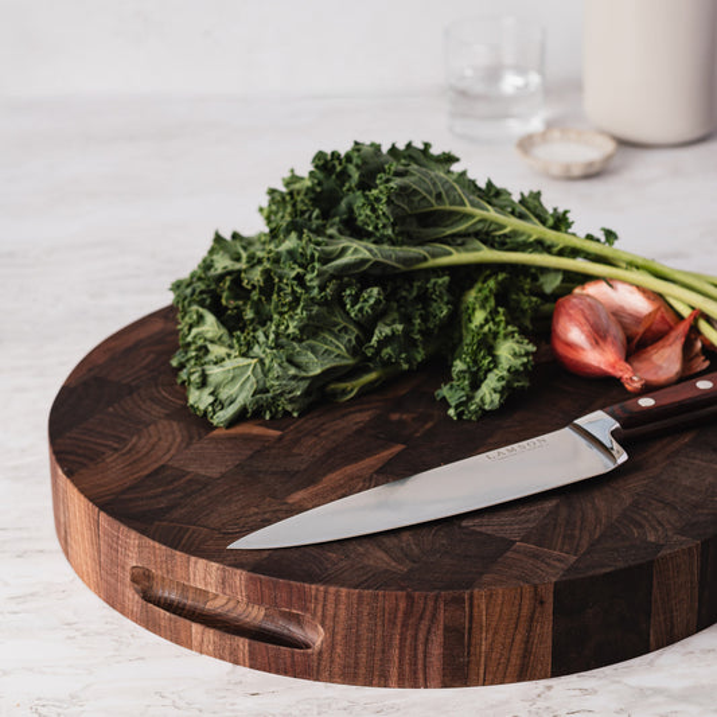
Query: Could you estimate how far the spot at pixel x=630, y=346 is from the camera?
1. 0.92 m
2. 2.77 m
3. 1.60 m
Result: 1
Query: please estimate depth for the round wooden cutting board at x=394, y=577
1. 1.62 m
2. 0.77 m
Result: 2
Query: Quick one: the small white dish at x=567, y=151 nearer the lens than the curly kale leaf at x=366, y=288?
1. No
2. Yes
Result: 1
